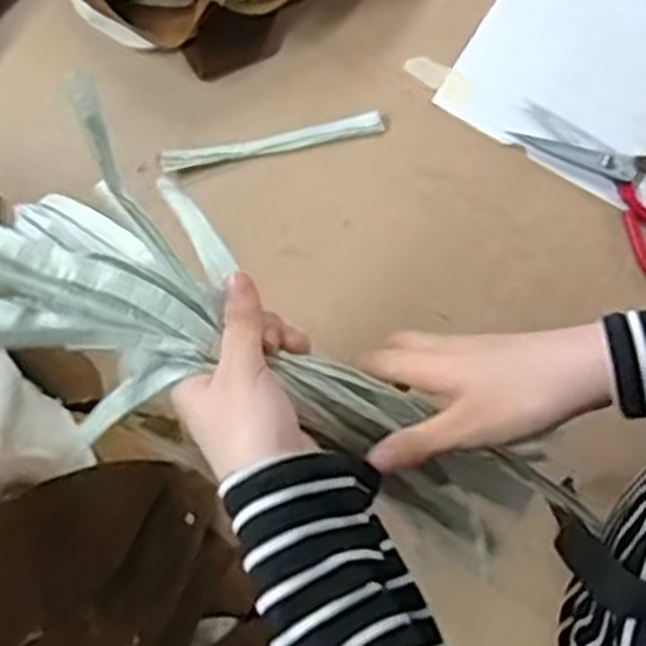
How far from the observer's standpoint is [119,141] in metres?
0.75

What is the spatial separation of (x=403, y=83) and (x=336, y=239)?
0.475 ft

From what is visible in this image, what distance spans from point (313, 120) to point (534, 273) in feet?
0.72

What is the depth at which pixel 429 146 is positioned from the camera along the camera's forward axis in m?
0.72

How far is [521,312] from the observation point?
697 mm

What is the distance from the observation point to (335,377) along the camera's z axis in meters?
0.47

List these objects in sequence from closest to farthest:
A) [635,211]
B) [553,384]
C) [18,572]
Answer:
[553,384], [18,572], [635,211]

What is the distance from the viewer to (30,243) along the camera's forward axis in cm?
43.3

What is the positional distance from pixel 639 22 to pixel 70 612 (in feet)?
2.00

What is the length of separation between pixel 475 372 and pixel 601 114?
360mm

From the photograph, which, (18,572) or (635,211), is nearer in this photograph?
(18,572)

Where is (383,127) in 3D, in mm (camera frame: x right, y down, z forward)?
(49, -160, 717)

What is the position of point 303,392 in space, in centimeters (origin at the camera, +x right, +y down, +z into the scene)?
(-1.0, 3.4, 46.8)

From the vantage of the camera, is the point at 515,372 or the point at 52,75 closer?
the point at 515,372

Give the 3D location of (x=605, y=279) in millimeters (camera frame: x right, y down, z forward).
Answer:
(220, -35, 694)

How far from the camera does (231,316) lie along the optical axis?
45.1cm

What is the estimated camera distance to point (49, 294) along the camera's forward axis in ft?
1.43

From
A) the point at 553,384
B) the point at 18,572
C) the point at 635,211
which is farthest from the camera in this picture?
the point at 635,211

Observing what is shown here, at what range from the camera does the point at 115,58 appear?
0.74 meters

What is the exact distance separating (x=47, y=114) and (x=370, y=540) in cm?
48.4

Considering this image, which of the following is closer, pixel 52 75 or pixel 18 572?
pixel 18 572

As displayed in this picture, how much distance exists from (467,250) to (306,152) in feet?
0.50

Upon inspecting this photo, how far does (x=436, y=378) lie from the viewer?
469mm
